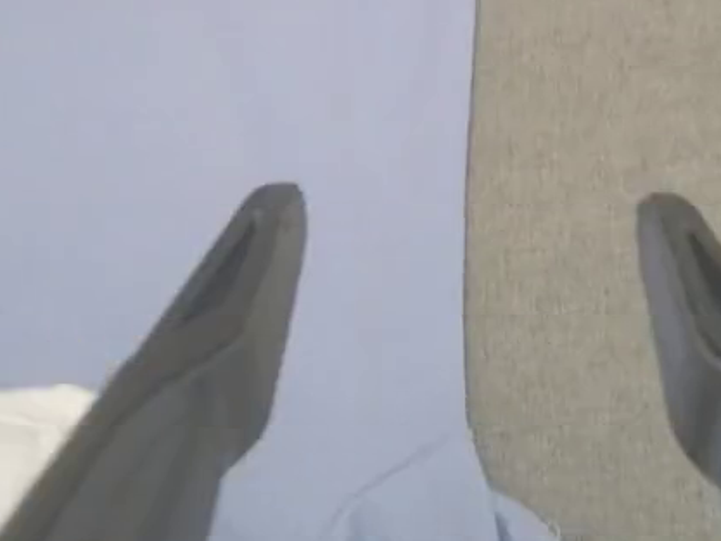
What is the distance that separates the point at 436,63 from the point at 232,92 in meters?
0.083

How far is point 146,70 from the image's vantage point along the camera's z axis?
0.355 meters

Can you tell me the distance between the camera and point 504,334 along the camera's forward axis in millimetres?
263

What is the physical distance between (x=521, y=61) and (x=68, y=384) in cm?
19.2

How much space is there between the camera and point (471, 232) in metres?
0.279

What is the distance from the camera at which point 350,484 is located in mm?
261

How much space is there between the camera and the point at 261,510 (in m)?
0.267

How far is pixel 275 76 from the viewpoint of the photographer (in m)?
0.333

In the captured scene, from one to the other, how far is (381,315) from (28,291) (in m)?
0.136

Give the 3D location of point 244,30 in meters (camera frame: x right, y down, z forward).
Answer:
(-0.048, -0.099, 0.349)

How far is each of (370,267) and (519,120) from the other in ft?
0.237

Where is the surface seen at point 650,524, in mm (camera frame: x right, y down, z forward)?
(78, 67, 234)

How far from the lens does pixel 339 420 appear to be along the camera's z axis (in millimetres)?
269

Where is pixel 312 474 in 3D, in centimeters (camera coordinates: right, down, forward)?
(-1.3, 5.9, 26.6)

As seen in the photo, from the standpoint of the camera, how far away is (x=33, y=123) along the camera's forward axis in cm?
36.3

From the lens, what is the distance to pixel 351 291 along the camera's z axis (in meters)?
0.285
